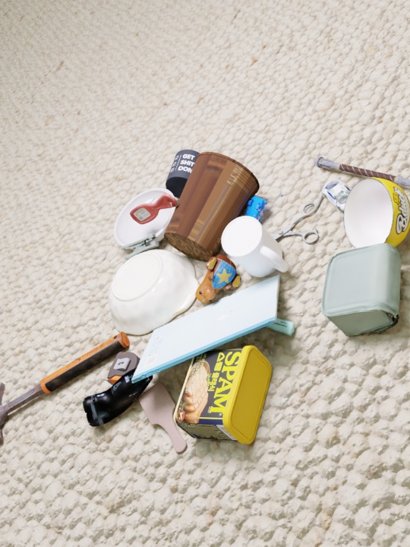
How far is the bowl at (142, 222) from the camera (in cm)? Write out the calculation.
Edge pixels: (116, 218), (171, 218)
True span parallel to the image plane ≈ 11.1 cm
Apparent span = 171 − 116 = 55 px
Focal length ≈ 700 px
Distance from the camera = focal length × true span / apparent span = 700 × 11.1 / 55 = 141.3 cm
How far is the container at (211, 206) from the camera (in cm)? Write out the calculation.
Edge pixels: (235, 159), (187, 256)
True span parallel to the image plane ≈ 20.0 cm
Apparent span = √((235 − 187)² + (256 − 159)²) = 108 px
Distance from the camera = focal length × true span / apparent span = 700 × 20.0 / 108 = 129.6 cm
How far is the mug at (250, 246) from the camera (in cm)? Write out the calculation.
Edge pixels: (235, 218), (283, 272)
True span parallel to the image plane ≈ 12.1 cm
Apparent span = √((283 − 235)² + (272 − 218)²) = 72 px
Distance from the camera = focal length × true span / apparent span = 700 × 12.1 / 72 = 117.6 cm
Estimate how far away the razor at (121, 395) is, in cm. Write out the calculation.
Edge pixels: (86, 416), (152, 378)
True span parallel to the image plane ≈ 12.7 cm
Apparent span = √((152 − 86)² + (416 − 378)²) = 76 px
Distance from the camera = focal length × true span / apparent span = 700 × 12.7 / 76 = 117.0 cm
